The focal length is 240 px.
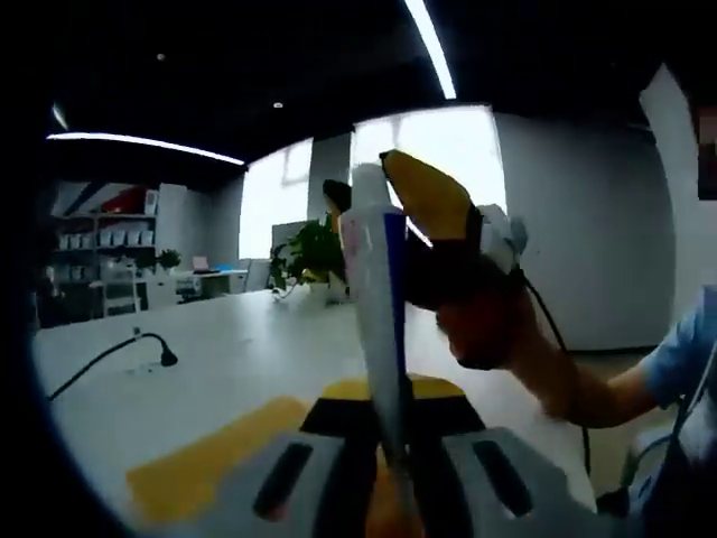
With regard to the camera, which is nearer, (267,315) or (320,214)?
(267,315)

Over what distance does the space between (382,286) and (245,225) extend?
4443 mm

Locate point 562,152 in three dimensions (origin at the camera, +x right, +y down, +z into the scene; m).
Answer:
(1.883, -1.281, 1.658)

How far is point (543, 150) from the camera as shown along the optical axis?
69.52 inches

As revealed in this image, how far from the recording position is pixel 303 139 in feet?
9.780

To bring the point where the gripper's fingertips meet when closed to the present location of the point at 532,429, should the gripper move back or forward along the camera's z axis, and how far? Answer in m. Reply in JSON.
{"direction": "forward", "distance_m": 0.056}

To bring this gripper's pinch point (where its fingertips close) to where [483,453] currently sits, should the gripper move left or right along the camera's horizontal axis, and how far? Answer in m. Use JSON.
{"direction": "right", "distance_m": 0.033}

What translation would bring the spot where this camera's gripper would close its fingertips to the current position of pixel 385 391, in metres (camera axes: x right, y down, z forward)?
(0.004, -0.008, -0.044)

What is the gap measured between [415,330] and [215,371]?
463 millimetres

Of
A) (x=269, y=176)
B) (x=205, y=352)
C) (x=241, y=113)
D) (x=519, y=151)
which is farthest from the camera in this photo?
(x=269, y=176)

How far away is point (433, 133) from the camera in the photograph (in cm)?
230.2

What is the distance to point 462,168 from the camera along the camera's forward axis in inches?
87.66

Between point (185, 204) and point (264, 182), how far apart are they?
89.56 inches

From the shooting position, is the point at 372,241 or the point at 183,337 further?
the point at 183,337

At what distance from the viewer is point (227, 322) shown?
571 mm

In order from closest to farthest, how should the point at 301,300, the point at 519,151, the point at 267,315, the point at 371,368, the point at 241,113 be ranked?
the point at 371,368, the point at 267,315, the point at 301,300, the point at 519,151, the point at 241,113

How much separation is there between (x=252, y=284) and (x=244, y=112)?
245.7 centimetres

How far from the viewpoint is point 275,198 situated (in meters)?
3.310

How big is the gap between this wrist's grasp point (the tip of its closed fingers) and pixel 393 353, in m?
0.050

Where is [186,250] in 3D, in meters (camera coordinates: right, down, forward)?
(-4.135, -0.547, 3.712)

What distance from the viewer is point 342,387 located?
0.093 metres

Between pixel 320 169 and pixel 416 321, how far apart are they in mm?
2849

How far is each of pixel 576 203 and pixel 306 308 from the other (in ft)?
8.209

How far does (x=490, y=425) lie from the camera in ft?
0.674

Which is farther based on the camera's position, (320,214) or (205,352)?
(320,214)

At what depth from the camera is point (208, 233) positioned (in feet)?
14.254

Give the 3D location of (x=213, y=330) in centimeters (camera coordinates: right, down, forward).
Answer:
(-43.5, 13.9, 48.6)
